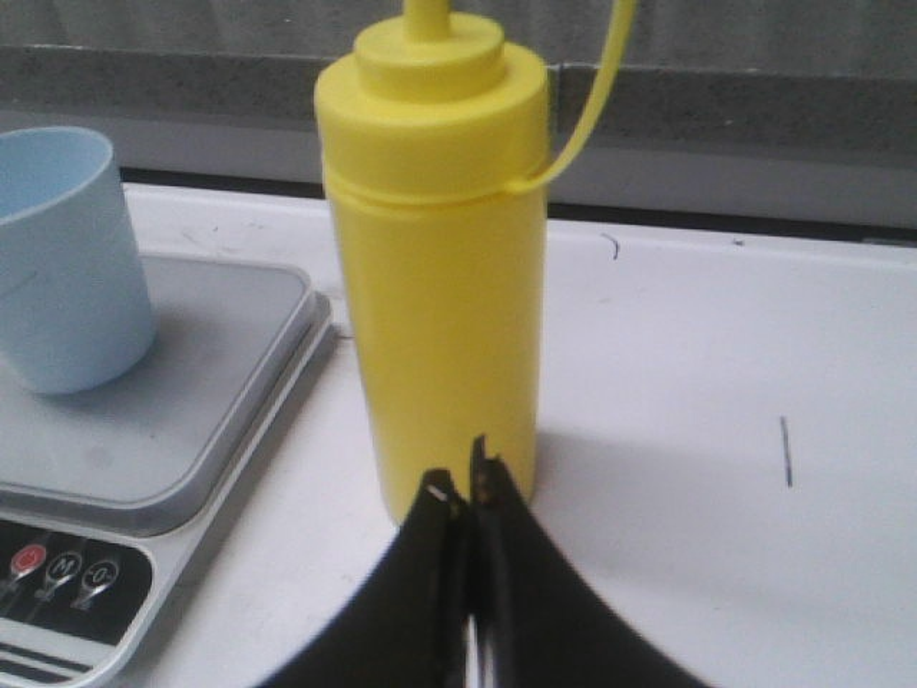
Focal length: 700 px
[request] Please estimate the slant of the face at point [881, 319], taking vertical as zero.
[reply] about 90 deg
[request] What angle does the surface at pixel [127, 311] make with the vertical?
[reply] about 8 deg
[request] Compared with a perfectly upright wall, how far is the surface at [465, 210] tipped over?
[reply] about 5 deg
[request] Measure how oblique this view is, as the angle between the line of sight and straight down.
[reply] about 50 deg
